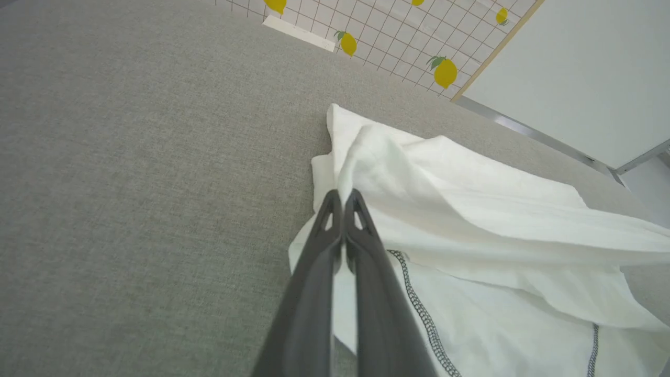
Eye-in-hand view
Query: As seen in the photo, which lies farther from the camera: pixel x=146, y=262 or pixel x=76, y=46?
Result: pixel x=76, y=46
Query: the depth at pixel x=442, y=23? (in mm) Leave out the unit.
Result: 750
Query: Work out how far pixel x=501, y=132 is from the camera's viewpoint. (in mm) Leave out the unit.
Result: 408
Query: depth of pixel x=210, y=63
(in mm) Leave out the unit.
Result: 256
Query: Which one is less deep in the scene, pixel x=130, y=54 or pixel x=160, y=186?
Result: pixel x=160, y=186
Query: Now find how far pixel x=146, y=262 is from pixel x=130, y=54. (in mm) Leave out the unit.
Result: 198
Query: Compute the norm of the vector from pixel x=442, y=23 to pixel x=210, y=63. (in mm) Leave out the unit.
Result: 750
